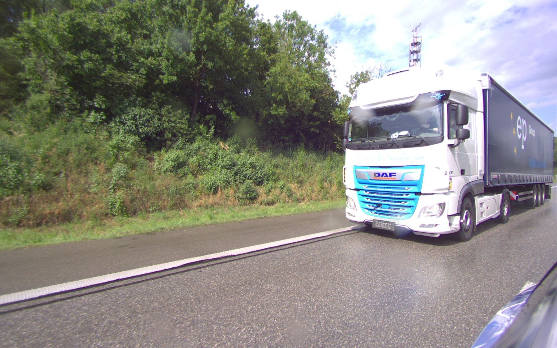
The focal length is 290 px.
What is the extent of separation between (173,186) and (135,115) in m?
4.51

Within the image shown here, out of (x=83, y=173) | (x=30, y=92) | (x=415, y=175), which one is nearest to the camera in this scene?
(x=415, y=175)

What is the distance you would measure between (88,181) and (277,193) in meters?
8.08

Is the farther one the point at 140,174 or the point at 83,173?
the point at 140,174

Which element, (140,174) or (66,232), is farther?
(140,174)

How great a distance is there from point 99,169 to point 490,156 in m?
12.5

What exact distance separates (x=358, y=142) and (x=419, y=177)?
1745 mm

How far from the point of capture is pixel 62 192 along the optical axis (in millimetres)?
9088

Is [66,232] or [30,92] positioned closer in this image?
[66,232]

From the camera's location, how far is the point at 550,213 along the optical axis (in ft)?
35.5

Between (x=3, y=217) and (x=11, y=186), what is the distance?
3.08 feet

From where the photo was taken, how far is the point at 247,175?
14.4 meters

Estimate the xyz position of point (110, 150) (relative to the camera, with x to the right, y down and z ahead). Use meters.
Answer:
(-6.66, -0.77, 11.69)

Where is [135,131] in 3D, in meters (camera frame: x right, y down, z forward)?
(-6.38, -1.73, 13.18)

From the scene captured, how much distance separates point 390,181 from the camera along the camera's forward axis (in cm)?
655

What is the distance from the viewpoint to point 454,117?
22.6 ft

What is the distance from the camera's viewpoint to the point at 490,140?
7.47m

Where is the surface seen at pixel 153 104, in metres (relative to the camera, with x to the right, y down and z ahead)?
(-5.92, -3.12, 14.04)

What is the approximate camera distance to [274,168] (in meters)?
15.8

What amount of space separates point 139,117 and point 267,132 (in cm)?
992

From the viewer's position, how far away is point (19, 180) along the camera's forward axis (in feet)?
28.2

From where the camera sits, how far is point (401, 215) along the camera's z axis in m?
6.38

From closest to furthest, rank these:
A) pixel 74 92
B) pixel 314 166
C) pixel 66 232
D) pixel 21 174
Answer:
pixel 66 232 → pixel 21 174 → pixel 74 92 → pixel 314 166
